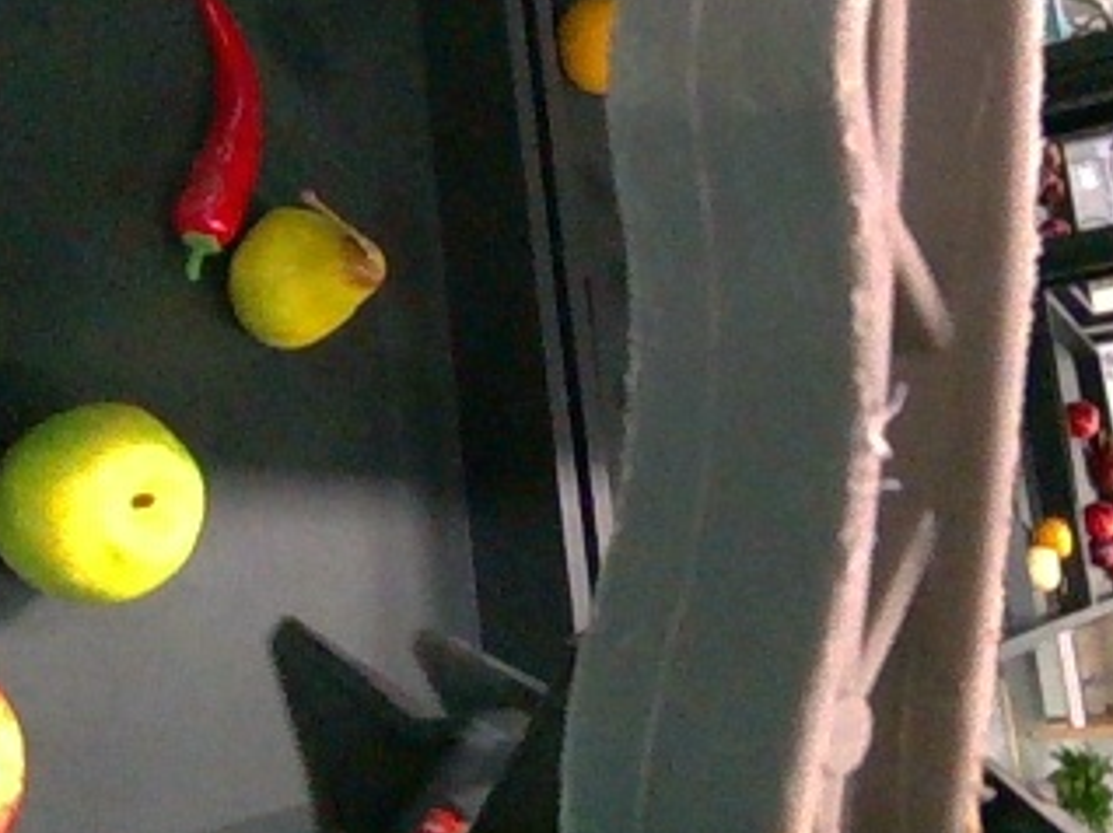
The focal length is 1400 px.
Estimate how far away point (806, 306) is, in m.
0.063
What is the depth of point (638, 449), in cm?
6.8
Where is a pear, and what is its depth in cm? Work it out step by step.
Pixel: (299, 278)
Edges: (251, 330), (344, 225)
Span in pixels = √((344 − 251)² + (330 − 225)²) = 140 px
Physical span ≈ 7.1 cm
Depth = focal length × physical span ÷ span in pixels = 1400 × 7.1 ÷ 140 = 71.0 cm
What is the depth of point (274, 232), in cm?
70.6
